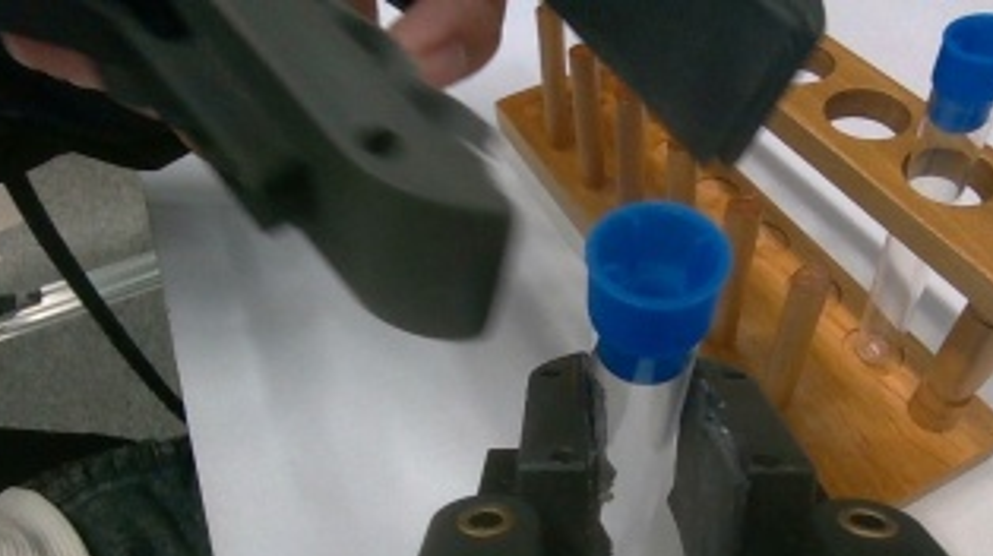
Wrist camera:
(1) Give the 3D distance separating the blue cap located at x=659, y=254 and the blue-capped tube located at x=985, y=39.
[A] 0.070 metres
[B] 0.041 metres
[C] 0.024 metres
[D] 0.120 metres
Solution: D
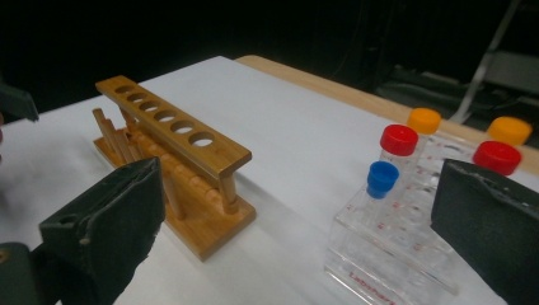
(2) Give the 3D distance separating the blue cap located at x=383, y=177 and the wooden rack located at x=202, y=158.
[A] 0.135 metres
[B] 0.069 metres
[C] 0.265 metres
[D] 0.520 metres
Solution: A
